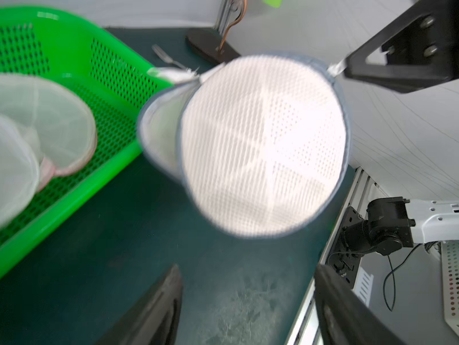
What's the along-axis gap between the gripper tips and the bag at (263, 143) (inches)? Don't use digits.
three inches

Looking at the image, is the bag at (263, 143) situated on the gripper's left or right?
right

